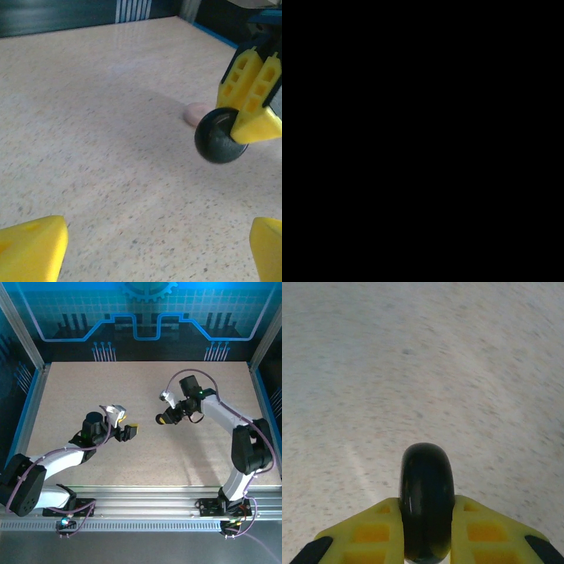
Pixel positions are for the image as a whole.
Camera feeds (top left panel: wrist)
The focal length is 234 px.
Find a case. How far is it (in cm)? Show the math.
Position in the image: (220, 138)
Endpoints: (212, 111), (226, 162)
Apparent size = √((226 − 212)² + (162 − 111)²) = 53 px
Real size ≈ 4.5 cm
Depth = focal length × real size / apparent size = 234 × 4.5 / 53 = 19.9 cm
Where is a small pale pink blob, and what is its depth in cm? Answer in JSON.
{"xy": [195, 113], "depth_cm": 37.0}
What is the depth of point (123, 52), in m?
0.501
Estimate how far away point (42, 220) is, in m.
0.086
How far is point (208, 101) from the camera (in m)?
0.437
